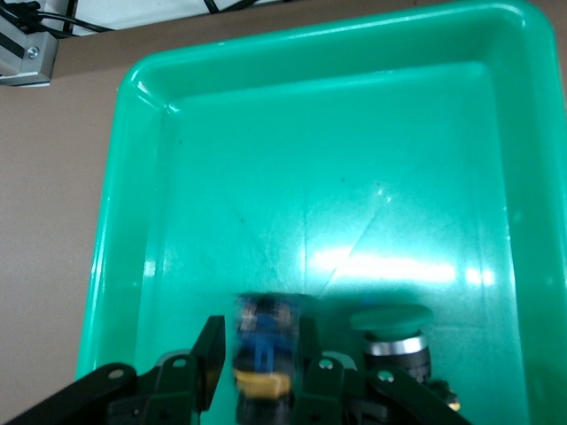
Prompt: Locate the green-capped button with one point. Write skip for anything that's not in the picture.
Response: (395, 333)

Prompt: Point to the blurred black-and-blue button, then give the depth in millimeters. Write skip for anything that's not in the picture.
Response: (266, 340), 139 mm

